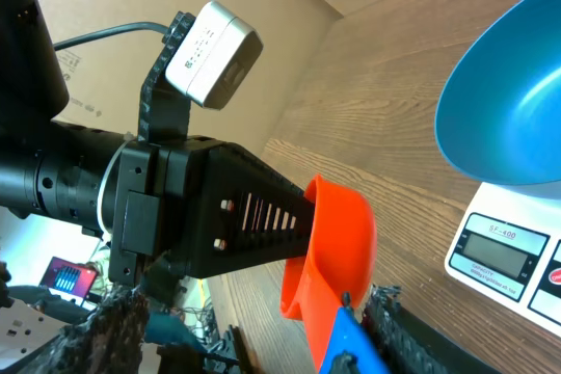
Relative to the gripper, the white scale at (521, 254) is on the right.
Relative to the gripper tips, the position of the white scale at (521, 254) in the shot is higher.
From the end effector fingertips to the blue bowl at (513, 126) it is 306 mm.
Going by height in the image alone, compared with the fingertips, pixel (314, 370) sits lower.
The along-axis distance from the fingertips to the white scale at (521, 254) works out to 145 mm.
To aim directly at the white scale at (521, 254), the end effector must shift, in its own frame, down.
